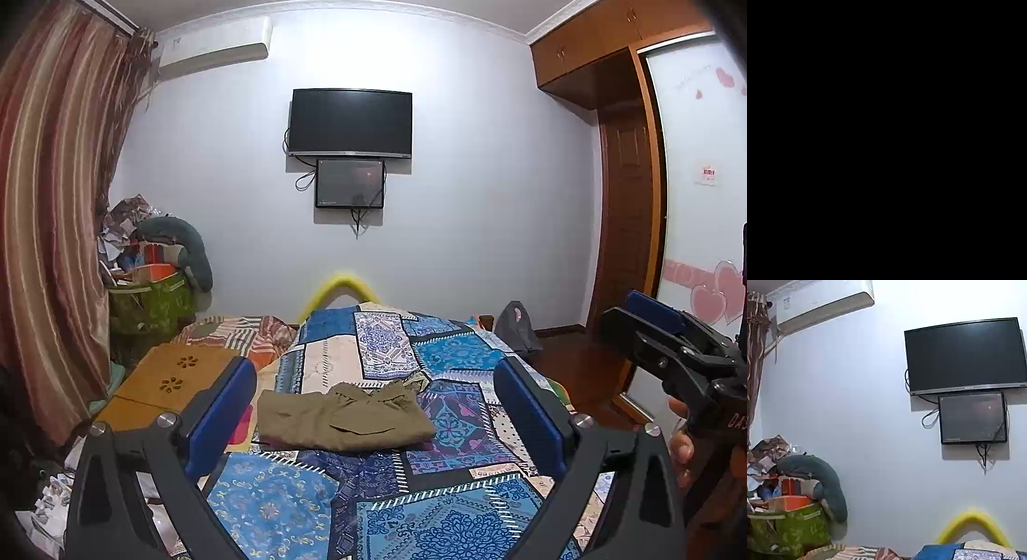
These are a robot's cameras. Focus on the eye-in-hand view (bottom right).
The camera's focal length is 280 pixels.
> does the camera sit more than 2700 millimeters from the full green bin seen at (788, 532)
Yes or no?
No.
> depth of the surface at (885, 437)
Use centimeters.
187.9 centimeters.
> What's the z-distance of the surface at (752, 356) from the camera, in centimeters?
222.1 centimeters.
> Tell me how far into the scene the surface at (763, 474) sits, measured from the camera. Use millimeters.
1888 millimeters.
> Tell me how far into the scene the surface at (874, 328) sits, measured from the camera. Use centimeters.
197.4 centimeters.
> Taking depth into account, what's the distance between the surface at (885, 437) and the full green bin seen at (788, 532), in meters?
0.870 meters.
